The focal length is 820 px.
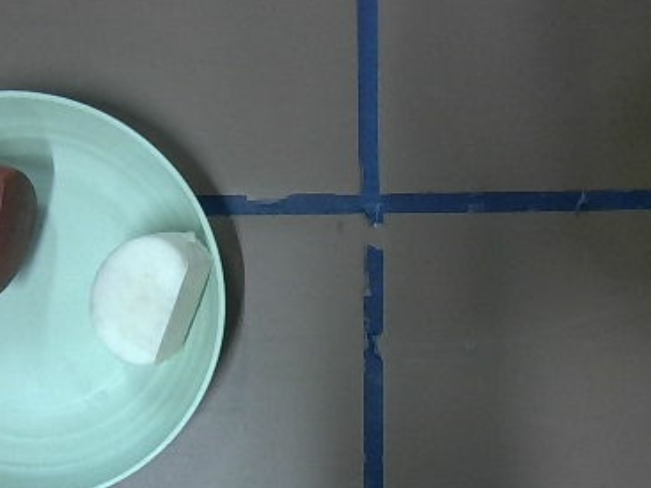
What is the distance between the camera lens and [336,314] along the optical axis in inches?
16.62

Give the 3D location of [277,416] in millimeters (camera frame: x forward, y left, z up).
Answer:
(422, 25, -89)

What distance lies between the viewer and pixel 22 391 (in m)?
0.417

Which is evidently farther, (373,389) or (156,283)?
(373,389)

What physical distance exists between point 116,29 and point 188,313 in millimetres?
148

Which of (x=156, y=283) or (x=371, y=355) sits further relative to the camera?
(x=371, y=355)

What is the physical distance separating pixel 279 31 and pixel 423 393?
19.8 centimetres

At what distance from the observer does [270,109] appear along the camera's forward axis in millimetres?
421

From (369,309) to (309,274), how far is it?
0.118 ft

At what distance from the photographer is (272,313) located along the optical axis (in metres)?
0.422

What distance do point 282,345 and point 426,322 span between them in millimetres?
75

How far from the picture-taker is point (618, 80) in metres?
0.423

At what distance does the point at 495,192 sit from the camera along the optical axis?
422 mm

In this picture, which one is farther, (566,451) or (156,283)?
(566,451)

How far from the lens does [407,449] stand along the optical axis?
0.423 meters

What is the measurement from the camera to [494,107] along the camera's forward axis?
422 mm

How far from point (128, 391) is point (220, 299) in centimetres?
7.3

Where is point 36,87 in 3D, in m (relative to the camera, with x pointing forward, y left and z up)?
(0.419, 0.146, 0.078)

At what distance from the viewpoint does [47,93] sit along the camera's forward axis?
16.52 inches

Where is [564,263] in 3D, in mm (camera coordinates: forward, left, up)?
(423, -122, -10)

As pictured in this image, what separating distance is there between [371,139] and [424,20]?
6.4 cm
